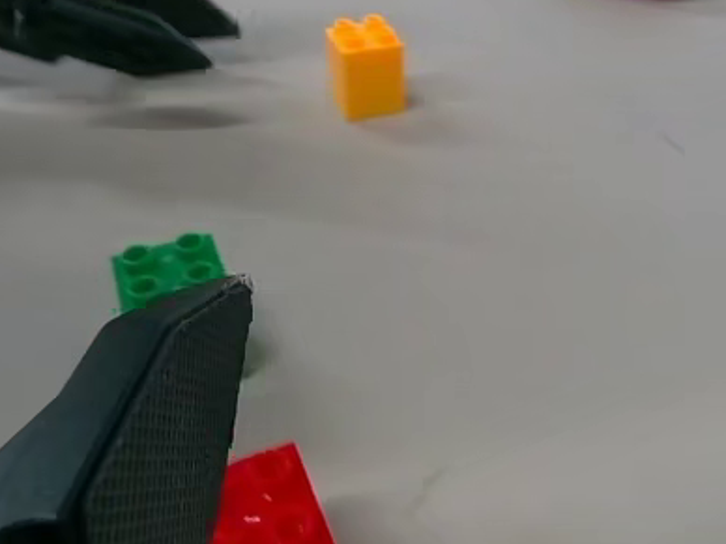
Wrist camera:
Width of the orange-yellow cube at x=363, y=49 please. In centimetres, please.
Approximately 3.6cm
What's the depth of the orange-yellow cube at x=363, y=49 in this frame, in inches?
Approximately 13.4in
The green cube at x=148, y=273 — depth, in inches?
Approximately 8.3in
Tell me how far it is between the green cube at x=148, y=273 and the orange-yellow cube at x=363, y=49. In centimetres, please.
Approximately 16.7cm
